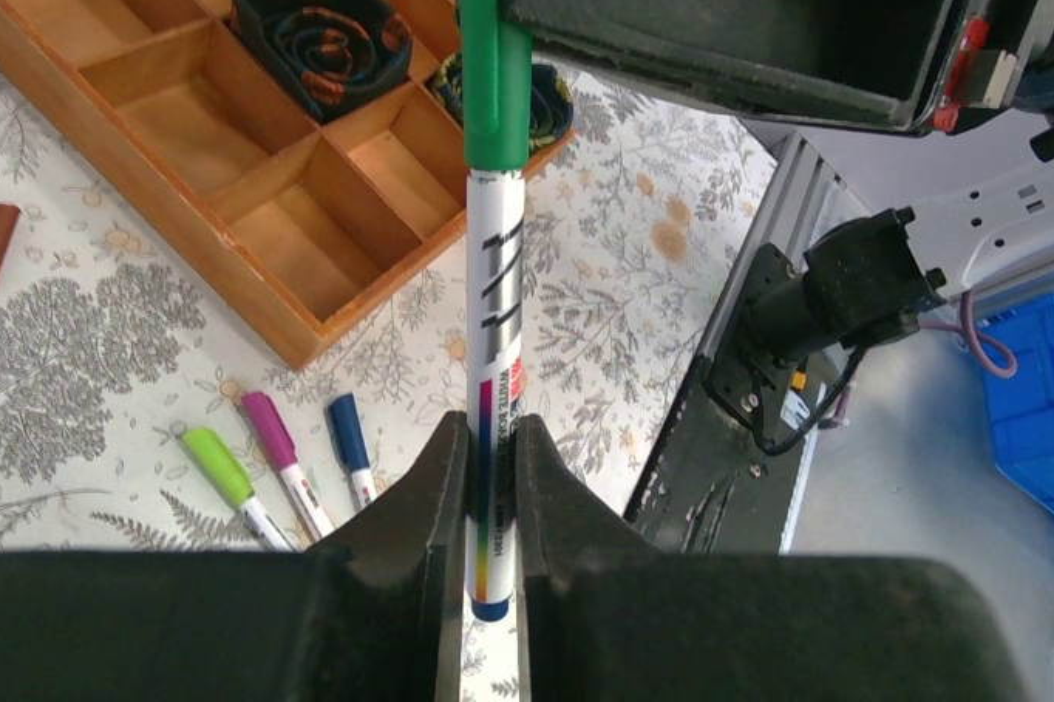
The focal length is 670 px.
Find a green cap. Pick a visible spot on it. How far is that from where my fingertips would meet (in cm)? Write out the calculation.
Where the fingertips would meet: pixel (492, 424), depth ≈ 14.9 cm
Green cap: pixel (212, 453), depth ≈ 31.1 cm
Forward = object depth - fingertip depth = 31.1 - 14.9 = 16.2 cm
Right of the fingertips ≈ -13.4 cm
Down from the fingertips ≈ 3.6 cm
Total distance = √(forward² + right² + down²) = √(16.2² + (-13.4)² + 3.6²) = 21.3 cm
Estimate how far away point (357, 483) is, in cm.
34.4
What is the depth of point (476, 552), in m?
0.13
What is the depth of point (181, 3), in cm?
37.0
